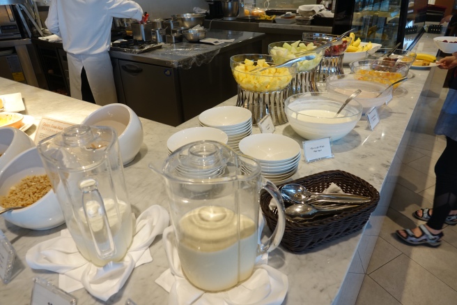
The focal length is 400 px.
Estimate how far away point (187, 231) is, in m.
0.670
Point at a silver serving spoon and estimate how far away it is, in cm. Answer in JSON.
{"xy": [308, 195], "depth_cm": 87.4}
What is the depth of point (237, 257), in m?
0.681
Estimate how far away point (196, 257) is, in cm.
67.2
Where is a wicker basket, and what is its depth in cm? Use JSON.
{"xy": [329, 225], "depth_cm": 78.1}
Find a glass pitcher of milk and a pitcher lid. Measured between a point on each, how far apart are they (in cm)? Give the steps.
Glass pitcher of milk: at (218, 213), depth ≈ 67.1 cm
Pitcher lid: at (209, 163), depth ≈ 66.2 cm
Difference in the image plane ≈ 8.6 cm
Depth difference = 67.1 - 66.2 = 0.9 cm
Total distance = √(difference in the image plane² + depth difference²) = √(8.6² + 0.9²) = 8.6 cm
